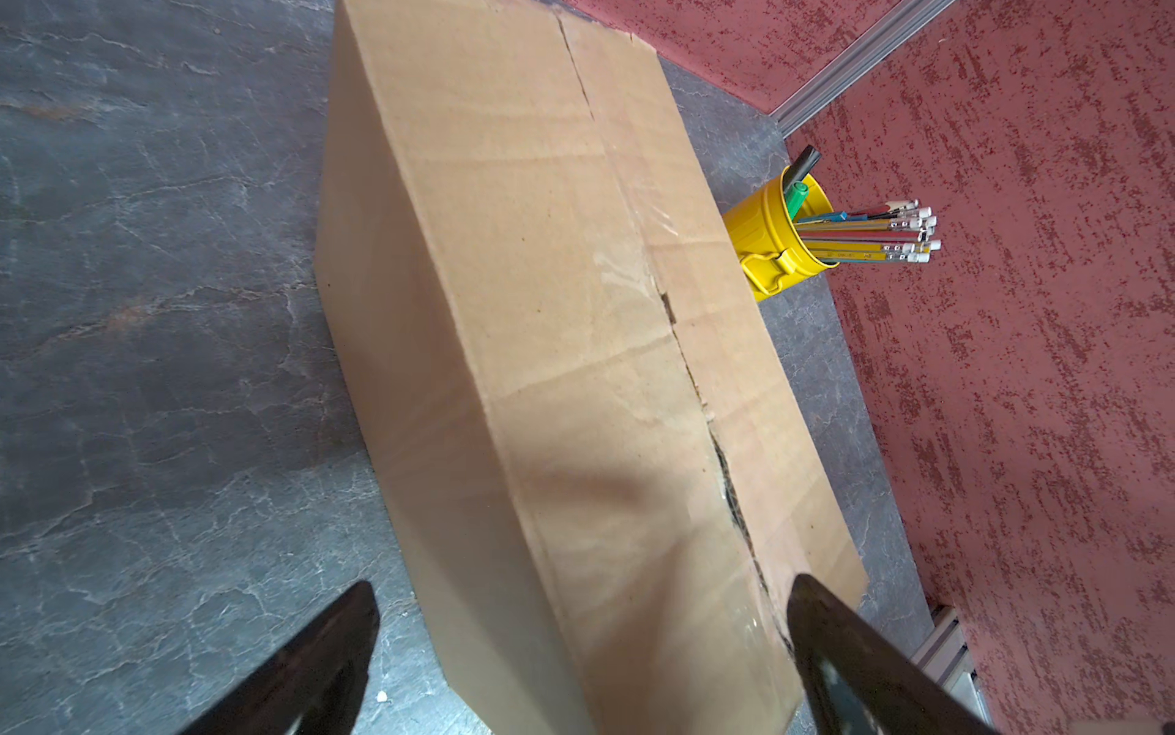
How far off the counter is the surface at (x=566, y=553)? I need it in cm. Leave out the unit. 16.5
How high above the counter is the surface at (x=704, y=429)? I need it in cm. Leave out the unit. 16.9
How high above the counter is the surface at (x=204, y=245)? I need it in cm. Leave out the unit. 0.0
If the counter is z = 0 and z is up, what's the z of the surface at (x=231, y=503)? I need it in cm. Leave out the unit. 0.0
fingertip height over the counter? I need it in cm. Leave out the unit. 16.9
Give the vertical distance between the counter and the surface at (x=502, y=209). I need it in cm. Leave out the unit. 16.8
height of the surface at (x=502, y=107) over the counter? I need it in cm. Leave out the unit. 16.9
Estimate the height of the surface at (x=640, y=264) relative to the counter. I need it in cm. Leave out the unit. 17.0
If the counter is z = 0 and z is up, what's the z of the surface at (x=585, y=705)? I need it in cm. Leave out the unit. 16.4
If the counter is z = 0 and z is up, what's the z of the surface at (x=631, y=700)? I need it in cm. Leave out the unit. 16.6
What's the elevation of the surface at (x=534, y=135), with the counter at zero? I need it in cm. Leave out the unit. 17.0
